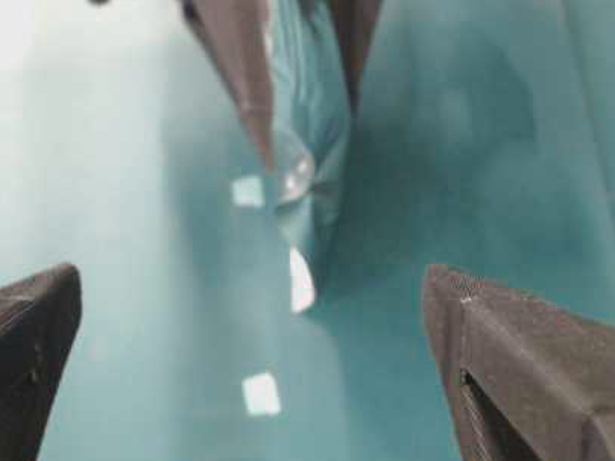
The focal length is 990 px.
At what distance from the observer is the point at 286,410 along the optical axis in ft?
1.238

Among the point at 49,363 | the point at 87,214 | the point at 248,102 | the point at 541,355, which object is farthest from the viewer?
the point at 87,214

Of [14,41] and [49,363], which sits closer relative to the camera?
[49,363]

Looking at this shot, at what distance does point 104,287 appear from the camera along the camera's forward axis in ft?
1.300

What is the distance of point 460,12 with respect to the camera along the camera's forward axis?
1.483 ft

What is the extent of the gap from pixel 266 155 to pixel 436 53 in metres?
0.118

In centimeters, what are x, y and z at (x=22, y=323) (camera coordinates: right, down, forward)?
(-3.7, 1.2, 12.5)

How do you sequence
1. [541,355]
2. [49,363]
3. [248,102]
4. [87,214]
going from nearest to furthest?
[541,355] → [49,363] → [248,102] → [87,214]

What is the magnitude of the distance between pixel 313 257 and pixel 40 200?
13.0cm

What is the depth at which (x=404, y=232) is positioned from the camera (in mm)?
408

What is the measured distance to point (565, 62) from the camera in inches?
17.44

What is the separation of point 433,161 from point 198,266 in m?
0.109

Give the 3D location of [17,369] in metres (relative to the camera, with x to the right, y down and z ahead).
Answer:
(-0.037, 0.018, 0.125)

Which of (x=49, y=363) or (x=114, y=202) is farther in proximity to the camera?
(x=114, y=202)

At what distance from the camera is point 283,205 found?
0.315 metres

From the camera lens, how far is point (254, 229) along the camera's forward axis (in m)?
0.408

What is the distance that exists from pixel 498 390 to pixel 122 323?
290 mm

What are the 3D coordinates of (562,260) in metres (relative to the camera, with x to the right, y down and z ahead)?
(0.103, 0.012, 0.405)

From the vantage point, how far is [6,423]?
5.05 inches

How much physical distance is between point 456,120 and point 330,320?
0.107 meters

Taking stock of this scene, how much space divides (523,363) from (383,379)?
279 millimetres

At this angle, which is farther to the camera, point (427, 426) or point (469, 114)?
point (469, 114)

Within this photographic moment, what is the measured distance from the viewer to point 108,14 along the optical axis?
1.472 feet
